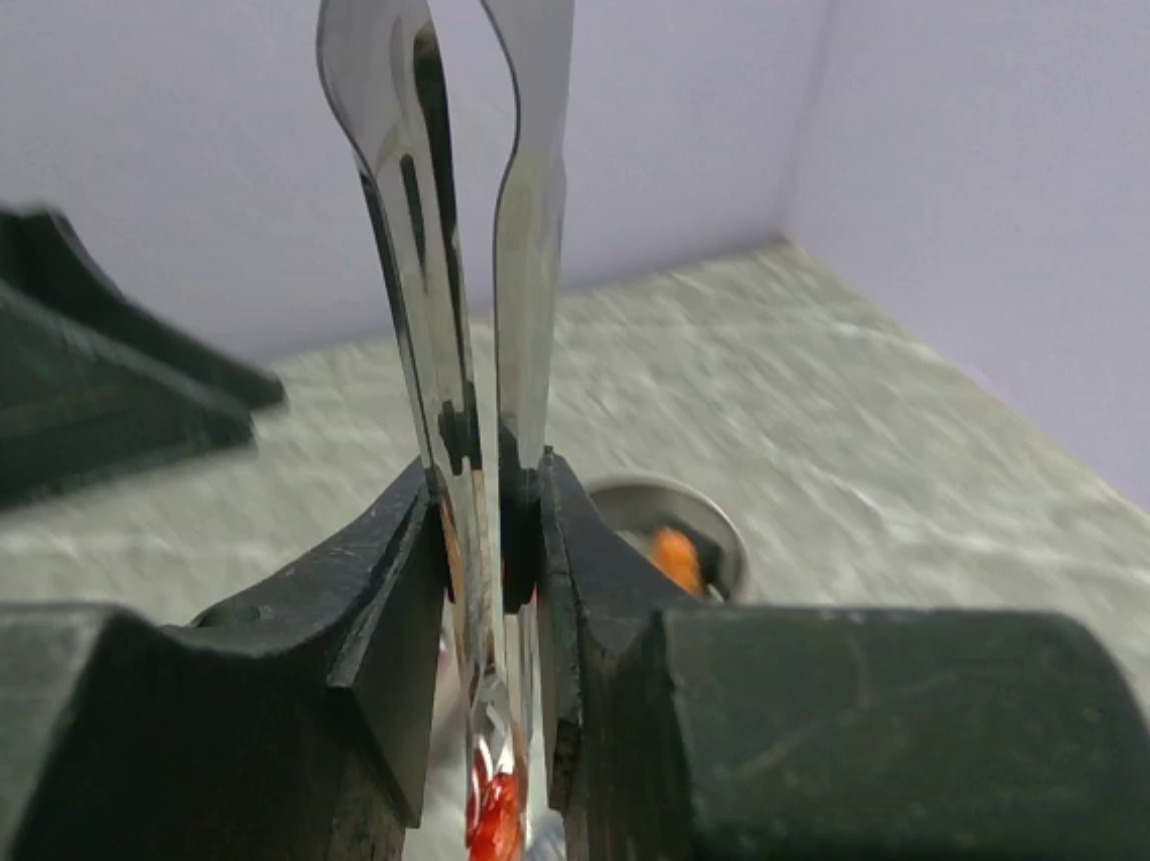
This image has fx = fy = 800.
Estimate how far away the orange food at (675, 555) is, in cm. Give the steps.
Physical size ≈ 2.9 cm
Endpoints: (655, 539), (700, 575)
Apparent size = √((700 − 655)² + (575 − 539)²) = 58 px
Depth = focal length × physical size / apparent size = 800 × 2.9 / 58 = 40.0 cm
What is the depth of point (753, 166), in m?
0.73
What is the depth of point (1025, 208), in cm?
53.9
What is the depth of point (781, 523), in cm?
49.2
